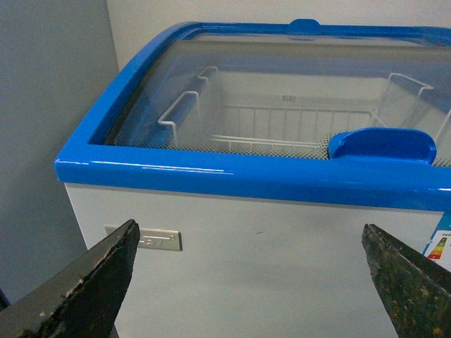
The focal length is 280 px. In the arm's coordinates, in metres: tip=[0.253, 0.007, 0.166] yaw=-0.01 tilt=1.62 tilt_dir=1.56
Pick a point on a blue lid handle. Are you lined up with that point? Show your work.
Blue lid handle: pixel (380, 144)
Spot straight below the gripper: (244, 300)
Error right in the picture ~ 0.116 m
Error up in the picture ~ 0.129 m
Picture right, in the arm's axes = (cos(yaw), sin(yaw)) = (cos(-0.01), sin(-0.01)) = (1.000, -0.010)
Picture up, in the arm's axes = (-sin(yaw), cos(yaw)) = (0.010, 1.000)
Move = error right * picture right + error up * picture up = 0.116 * (1.000, -0.010) + 0.129 * (0.010, 1.000) = (0.117, 0.128) m
Target = tip + move = (0.253, 0.007) + (0.117, 0.128) = (0.370, 0.135) m
Distance to move = sqrt(0.117**2 + 0.128**2) = 0.173 m
Lined up (within 0.02 m)? 0.173 >= 0.02, so no
